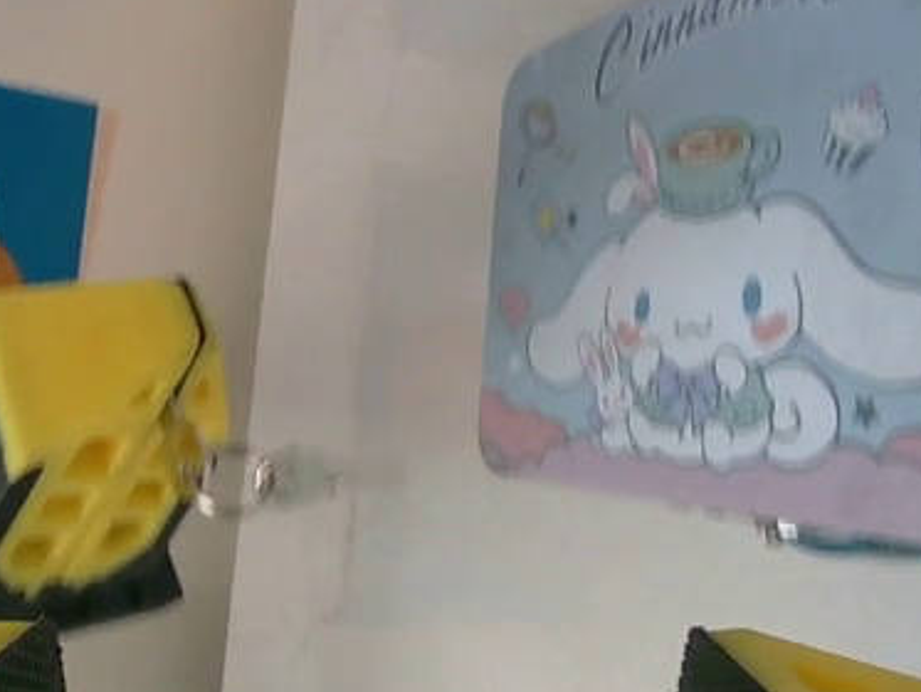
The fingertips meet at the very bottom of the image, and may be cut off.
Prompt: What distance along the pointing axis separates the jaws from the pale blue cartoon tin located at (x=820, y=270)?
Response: 4.2 in

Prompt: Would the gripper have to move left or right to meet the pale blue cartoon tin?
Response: right

